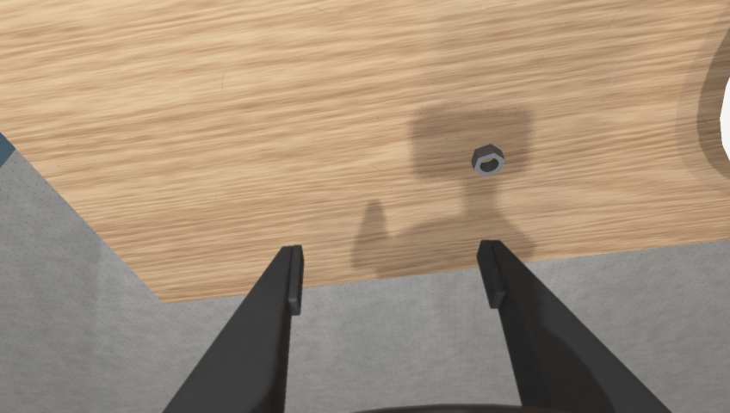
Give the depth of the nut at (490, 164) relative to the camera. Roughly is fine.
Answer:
about 26 cm
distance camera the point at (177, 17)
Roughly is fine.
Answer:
about 19 cm
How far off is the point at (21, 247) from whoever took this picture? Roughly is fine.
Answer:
about 137 cm
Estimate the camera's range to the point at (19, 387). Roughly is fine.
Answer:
about 217 cm
